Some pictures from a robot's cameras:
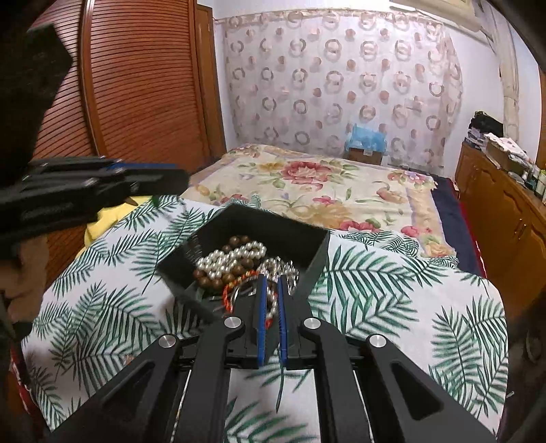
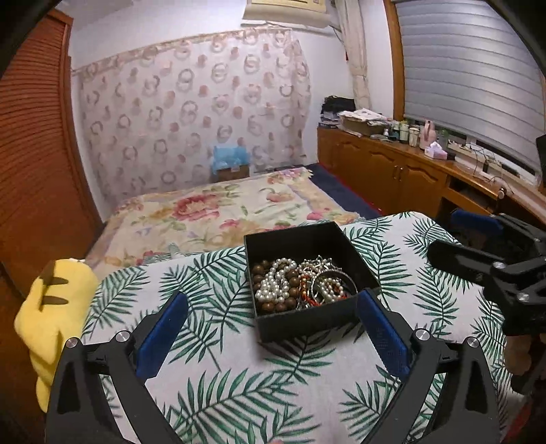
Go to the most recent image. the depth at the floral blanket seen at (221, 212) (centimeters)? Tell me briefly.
That's 103.6 centimeters.
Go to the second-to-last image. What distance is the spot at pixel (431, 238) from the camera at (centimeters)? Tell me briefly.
It's about 63.9 centimeters away.
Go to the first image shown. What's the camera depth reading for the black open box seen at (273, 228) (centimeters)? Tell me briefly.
The camera is 23.8 centimeters from the black open box seen at (273, 228).
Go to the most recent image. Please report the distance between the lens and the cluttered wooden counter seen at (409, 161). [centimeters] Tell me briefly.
About 114.3 centimeters from the camera.
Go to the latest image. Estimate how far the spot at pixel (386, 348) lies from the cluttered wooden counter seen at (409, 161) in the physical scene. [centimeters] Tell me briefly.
About 148.5 centimeters.
